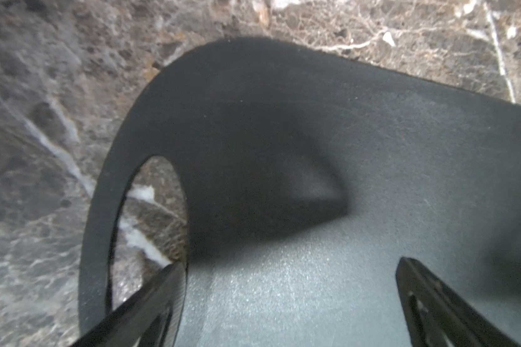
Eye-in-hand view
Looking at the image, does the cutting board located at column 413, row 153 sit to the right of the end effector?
yes
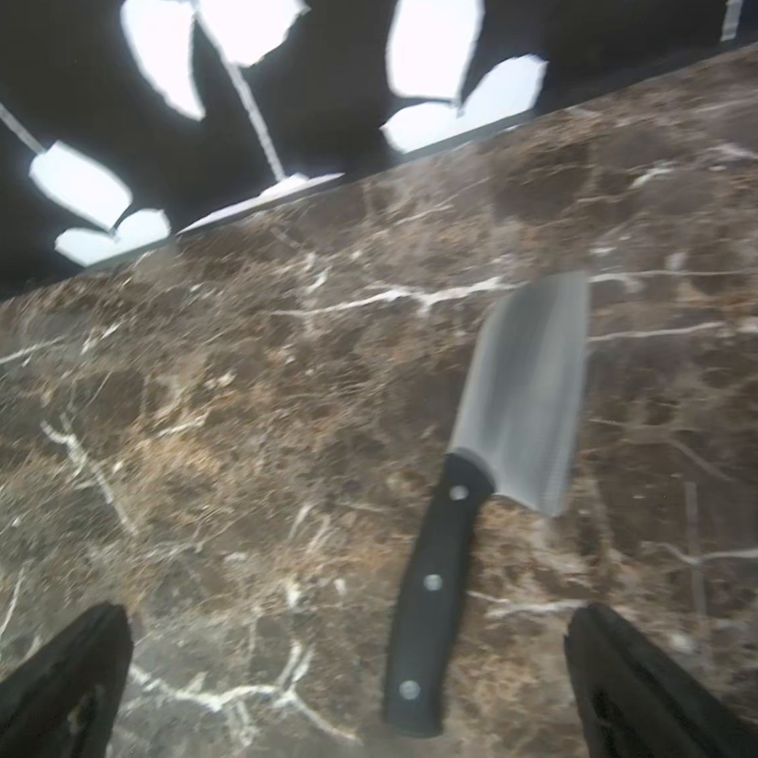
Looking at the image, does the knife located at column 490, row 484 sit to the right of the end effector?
yes
